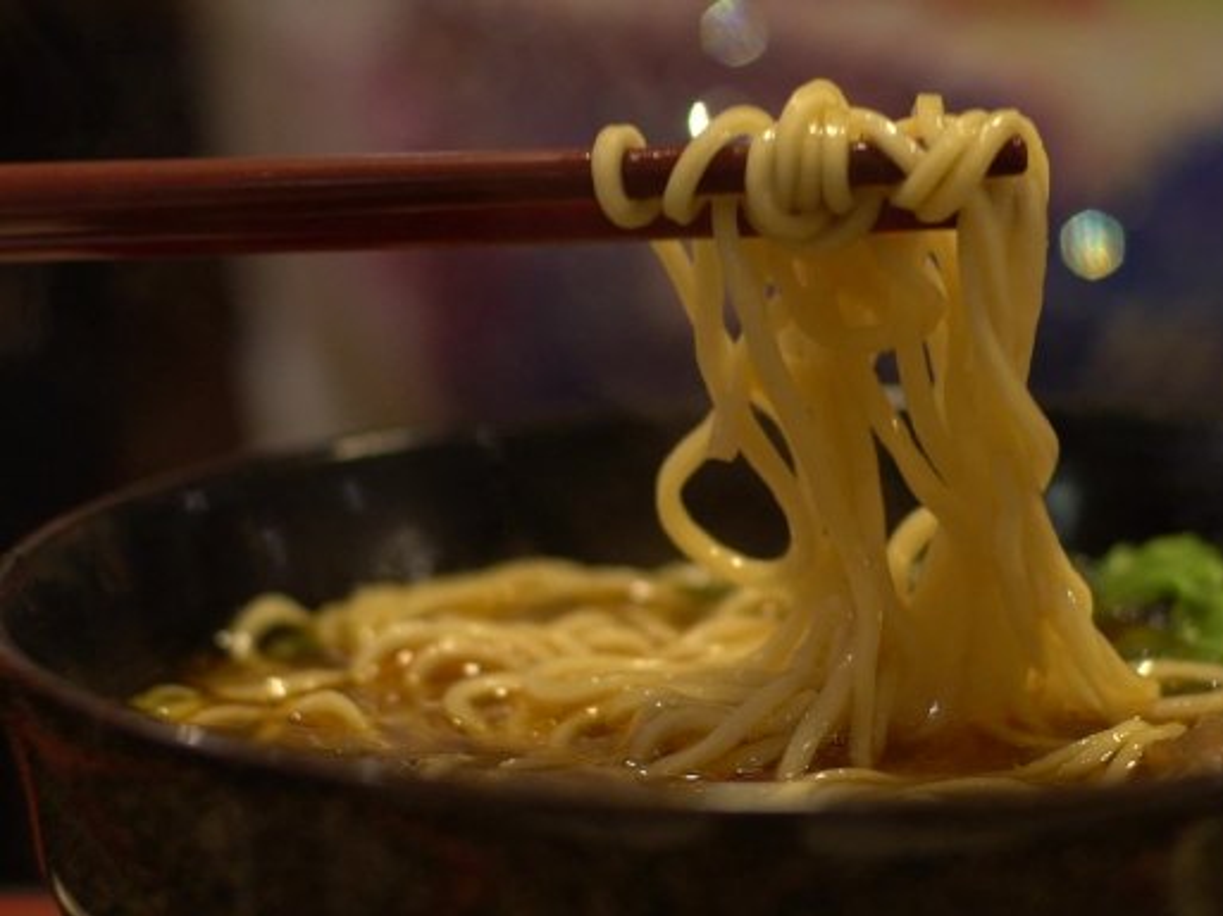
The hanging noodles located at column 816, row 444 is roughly 0.105m across.
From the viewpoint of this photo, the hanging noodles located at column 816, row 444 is 0.311m away.
